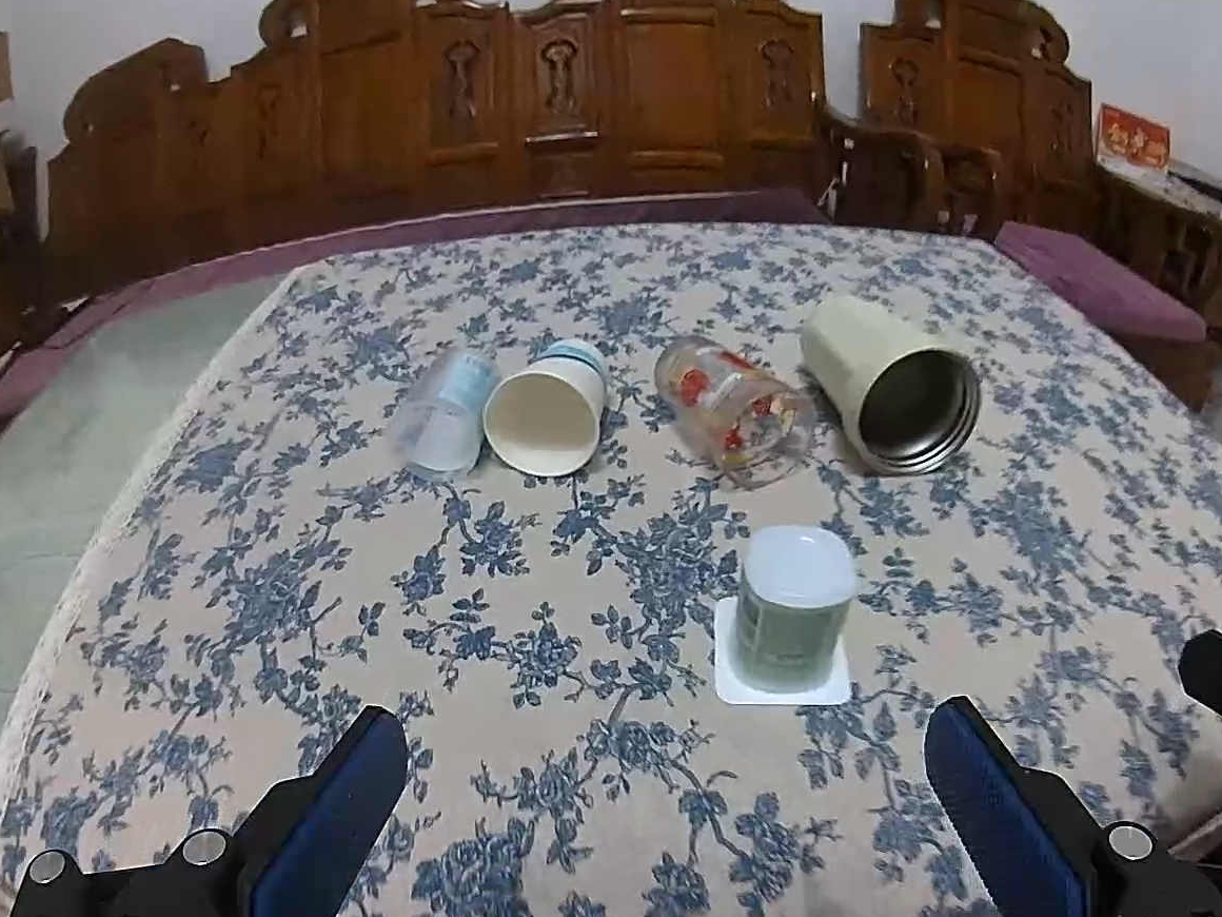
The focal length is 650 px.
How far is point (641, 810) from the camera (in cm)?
24.3
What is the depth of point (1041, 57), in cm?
114.9
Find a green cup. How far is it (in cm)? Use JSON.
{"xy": [793, 622], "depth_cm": 25.2}
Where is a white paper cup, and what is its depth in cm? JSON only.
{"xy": [549, 422], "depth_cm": 37.8}
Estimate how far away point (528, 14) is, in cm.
107.5
